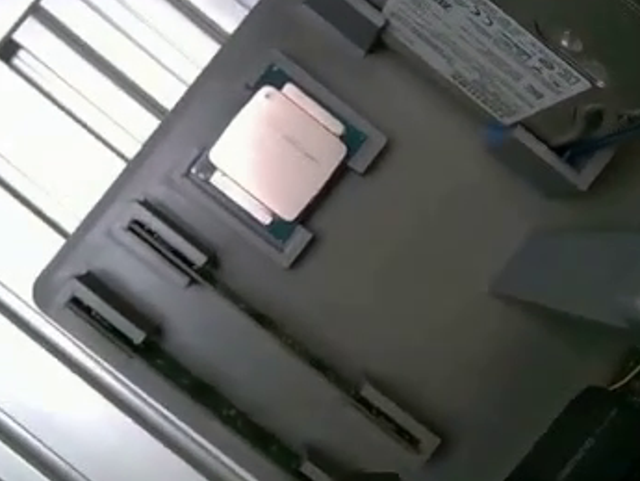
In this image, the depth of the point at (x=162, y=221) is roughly 0.27 m.
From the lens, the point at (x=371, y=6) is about 0.26 m away.
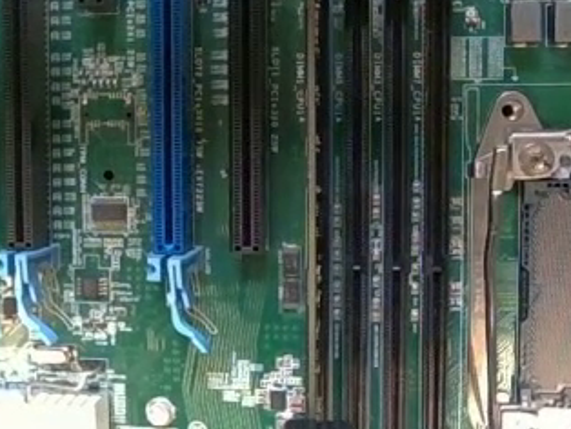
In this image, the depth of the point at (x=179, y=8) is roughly 0.18 m.
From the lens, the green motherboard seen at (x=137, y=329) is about 0.20 m away.
